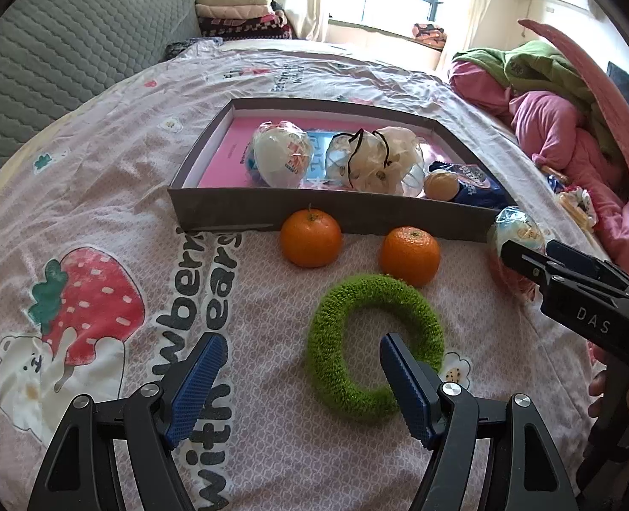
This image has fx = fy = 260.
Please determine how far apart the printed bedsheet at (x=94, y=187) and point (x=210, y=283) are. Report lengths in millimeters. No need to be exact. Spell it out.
One hundred ninety-two millimetres.
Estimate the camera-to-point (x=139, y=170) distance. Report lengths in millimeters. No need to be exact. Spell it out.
Two hundred twenty millimetres.
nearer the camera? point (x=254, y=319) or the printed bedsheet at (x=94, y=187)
Point (x=254, y=319).
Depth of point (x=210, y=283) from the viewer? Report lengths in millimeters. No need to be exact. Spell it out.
One hundred forty-six millimetres.
